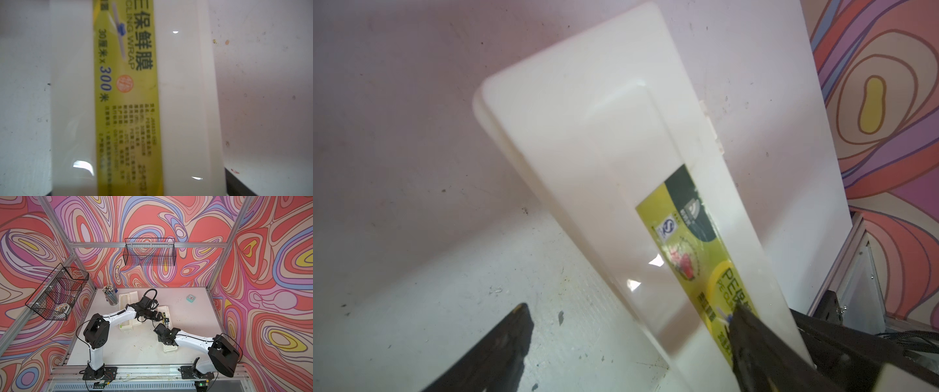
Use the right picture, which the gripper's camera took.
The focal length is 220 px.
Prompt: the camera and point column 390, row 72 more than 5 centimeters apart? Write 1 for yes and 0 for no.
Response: 1

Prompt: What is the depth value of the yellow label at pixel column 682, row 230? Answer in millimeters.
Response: The depth is 98 millimeters.

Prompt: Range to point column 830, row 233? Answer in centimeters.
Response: Roughly 38.9 centimeters from the viewpoint.

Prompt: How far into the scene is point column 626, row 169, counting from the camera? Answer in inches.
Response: It's roughly 3.3 inches from the lens.

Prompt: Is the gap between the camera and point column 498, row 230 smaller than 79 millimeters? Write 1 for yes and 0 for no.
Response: 0

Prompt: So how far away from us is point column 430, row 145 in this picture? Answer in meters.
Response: 0.128 meters.

